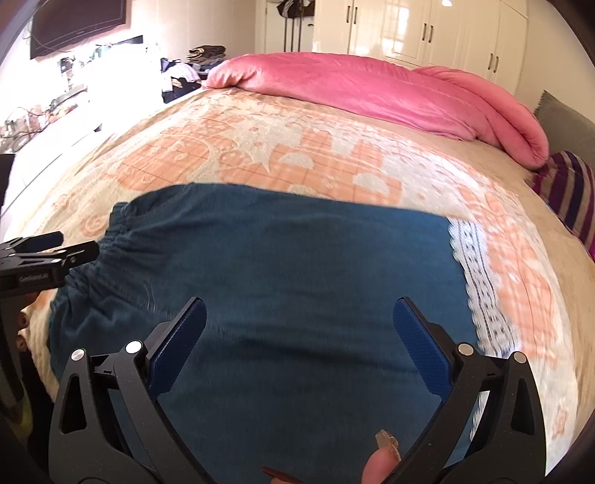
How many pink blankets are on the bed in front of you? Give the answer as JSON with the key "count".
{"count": 1}
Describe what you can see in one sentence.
My gripper is over a bed where a dark teal-blue garment with white lace trim lies on an orange and white patterned cover, with a rolled pink blanket, pillows and white cupboards beyond.
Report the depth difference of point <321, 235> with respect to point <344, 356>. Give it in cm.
8.6 cm.
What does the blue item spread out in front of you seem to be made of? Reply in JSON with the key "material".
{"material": "fabric"}
